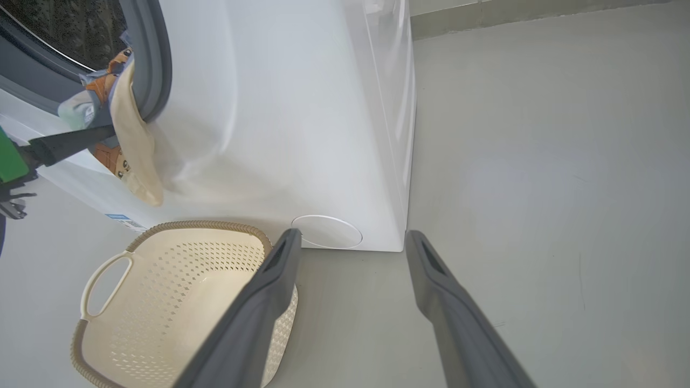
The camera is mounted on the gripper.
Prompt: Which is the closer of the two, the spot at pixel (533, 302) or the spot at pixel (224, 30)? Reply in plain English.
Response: That's the spot at pixel (224, 30).

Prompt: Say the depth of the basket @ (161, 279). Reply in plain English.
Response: About 46.2 cm from the camera.

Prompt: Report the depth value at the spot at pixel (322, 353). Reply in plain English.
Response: I'd estimate 37.9 cm.

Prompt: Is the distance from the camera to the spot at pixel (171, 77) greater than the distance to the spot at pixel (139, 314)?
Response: no

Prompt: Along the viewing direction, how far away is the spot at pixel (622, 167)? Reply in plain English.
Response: 40.0 cm, roughly.

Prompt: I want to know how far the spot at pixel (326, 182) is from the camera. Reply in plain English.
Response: Roughly 29.6 cm.

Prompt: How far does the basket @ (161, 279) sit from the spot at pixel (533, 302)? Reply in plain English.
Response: Looks like 58.5 cm.

